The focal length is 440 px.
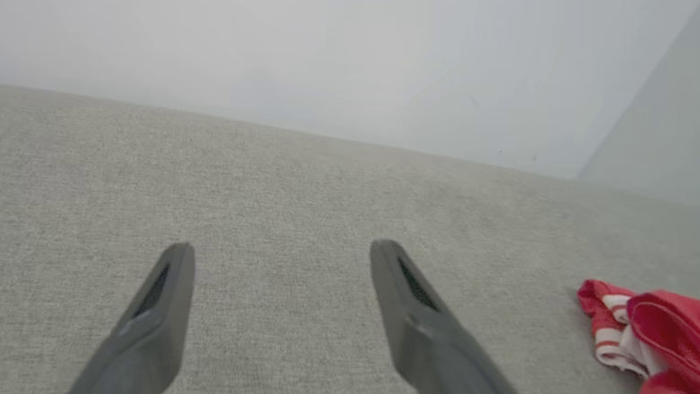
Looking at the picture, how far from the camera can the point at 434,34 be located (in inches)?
22.60

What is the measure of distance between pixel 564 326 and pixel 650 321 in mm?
42

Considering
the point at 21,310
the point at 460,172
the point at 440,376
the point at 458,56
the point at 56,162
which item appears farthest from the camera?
the point at 458,56

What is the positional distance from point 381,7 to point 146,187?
1.265ft

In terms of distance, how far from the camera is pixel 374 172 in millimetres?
373

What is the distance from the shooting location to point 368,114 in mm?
613

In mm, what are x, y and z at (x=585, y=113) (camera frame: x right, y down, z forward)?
(359, -130, 734)

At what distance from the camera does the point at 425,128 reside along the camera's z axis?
2.159 feet

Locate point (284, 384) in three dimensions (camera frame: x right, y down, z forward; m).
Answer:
(-0.027, 0.078, 0.186)

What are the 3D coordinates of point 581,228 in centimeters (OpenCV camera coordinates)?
(19.5, 2.6, 40.8)

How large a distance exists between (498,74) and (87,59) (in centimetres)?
52.6

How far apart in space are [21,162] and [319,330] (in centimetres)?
20.2

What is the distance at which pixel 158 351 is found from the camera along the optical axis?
0.077 meters

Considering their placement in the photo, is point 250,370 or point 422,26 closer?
point 250,370

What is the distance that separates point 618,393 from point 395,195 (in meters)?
0.176

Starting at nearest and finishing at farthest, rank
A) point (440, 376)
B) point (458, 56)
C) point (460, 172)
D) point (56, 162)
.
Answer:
point (440, 376) < point (56, 162) < point (460, 172) < point (458, 56)

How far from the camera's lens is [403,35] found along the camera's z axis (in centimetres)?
56.2

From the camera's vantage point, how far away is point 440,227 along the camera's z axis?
0.326 metres

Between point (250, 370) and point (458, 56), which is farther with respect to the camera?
point (458, 56)

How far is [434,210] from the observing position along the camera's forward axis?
1.133 feet

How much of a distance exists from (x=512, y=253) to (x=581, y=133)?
0.522 m

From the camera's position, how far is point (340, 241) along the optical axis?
10.80 inches

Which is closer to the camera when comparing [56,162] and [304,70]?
[56,162]
